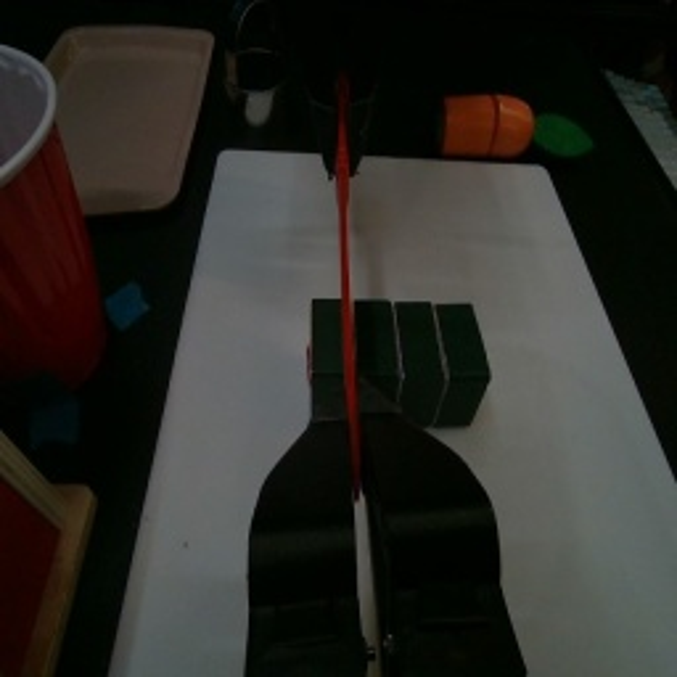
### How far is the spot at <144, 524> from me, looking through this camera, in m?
approximately 0.175 metres

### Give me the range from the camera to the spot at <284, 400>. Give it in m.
approximately 0.207 metres

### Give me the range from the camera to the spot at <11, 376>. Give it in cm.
approximately 17.7 centimetres

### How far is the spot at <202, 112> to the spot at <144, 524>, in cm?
approximately 25.2 centimetres

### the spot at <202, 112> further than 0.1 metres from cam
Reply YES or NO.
YES

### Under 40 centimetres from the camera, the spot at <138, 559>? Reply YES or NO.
YES

